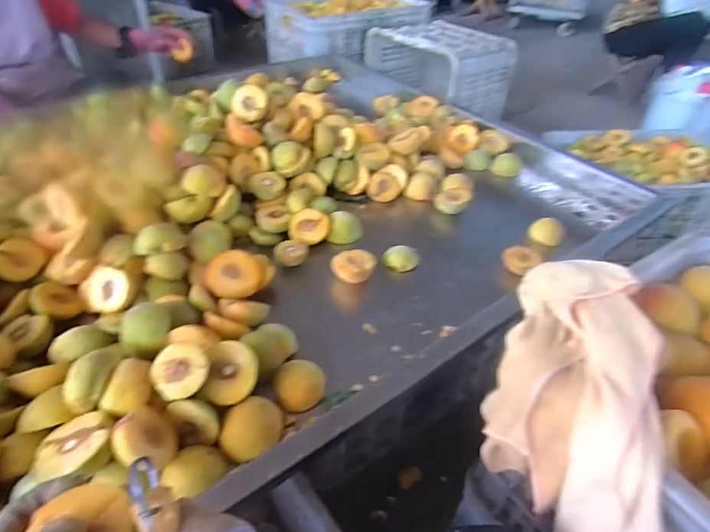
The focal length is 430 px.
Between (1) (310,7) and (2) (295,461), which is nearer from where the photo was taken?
(2) (295,461)

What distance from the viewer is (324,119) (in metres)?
0.873

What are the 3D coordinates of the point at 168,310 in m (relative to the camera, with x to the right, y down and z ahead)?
(-0.216, 0.051, 0.499)

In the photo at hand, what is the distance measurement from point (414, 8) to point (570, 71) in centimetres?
132.9

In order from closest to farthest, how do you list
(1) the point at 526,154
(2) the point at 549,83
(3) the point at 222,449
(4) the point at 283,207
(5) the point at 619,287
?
1. (5) the point at 619,287
2. (3) the point at 222,449
3. (4) the point at 283,207
4. (1) the point at 526,154
5. (2) the point at 549,83

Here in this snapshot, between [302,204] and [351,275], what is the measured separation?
184 millimetres

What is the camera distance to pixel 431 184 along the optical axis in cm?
81.8

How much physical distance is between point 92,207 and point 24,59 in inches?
34.96

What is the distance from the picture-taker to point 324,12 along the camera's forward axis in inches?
57.00

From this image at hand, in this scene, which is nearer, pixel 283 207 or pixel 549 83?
pixel 283 207

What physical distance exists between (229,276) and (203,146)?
266 millimetres

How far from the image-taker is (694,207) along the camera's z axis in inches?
46.50

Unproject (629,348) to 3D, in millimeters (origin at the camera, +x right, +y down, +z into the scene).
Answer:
(217, 65, 342)

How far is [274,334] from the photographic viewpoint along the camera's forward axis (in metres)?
0.528

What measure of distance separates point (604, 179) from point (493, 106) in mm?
584

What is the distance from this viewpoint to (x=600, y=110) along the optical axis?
239.6cm

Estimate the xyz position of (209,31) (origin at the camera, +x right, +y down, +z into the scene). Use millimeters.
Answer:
(-789, -1273, 2335)

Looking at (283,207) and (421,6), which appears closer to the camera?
(283,207)

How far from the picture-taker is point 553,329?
0.370 metres

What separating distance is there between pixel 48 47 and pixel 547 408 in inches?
60.65

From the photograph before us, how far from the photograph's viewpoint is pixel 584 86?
238.4cm

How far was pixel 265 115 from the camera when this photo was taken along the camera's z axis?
31.70 inches

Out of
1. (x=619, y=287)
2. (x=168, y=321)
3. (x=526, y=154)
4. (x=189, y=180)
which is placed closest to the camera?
(x=619, y=287)
